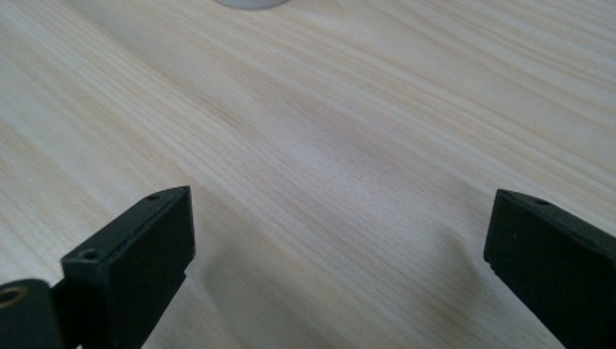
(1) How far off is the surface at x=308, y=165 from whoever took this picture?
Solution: 0.12 m
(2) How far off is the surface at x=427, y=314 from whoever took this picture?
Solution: 0.10 m
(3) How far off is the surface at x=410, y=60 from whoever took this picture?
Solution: 0.14 m
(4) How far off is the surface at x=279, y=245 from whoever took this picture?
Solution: 0.11 m
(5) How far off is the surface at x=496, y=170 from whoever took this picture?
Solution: 0.12 m
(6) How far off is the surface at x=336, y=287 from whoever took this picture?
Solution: 0.10 m
